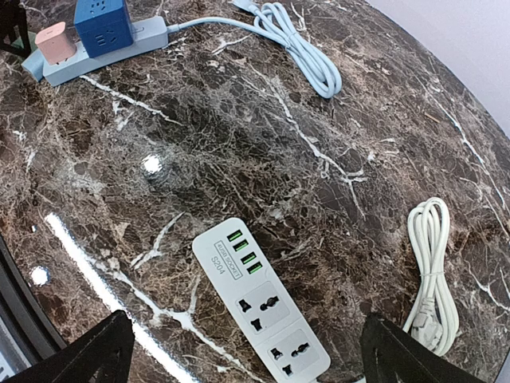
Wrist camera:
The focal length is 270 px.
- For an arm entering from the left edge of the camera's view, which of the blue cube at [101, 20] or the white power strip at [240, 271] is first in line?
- the blue cube
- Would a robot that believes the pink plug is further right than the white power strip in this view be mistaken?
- yes
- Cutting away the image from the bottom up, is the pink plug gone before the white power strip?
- no
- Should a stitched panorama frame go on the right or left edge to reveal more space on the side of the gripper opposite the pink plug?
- right
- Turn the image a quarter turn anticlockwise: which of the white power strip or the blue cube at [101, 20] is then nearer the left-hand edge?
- the blue cube
